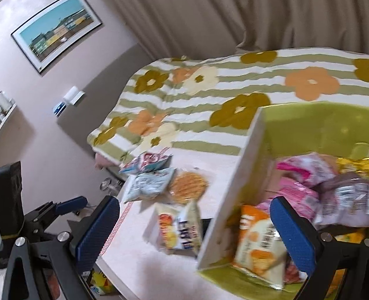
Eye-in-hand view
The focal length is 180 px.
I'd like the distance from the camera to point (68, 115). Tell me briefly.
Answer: I'd estimate 119.7 cm.
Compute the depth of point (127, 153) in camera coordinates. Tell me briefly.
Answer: Its depth is about 99.1 cm.
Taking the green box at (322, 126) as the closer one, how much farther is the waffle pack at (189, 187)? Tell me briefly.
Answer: I'd say 14.0 cm.
